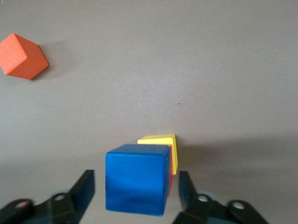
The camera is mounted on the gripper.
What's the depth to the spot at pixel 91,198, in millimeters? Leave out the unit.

143

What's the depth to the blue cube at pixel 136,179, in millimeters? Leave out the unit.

140

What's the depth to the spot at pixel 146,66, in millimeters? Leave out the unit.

294

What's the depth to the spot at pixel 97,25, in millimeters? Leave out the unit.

311

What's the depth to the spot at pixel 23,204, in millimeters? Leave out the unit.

99

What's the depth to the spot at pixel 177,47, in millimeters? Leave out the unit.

285

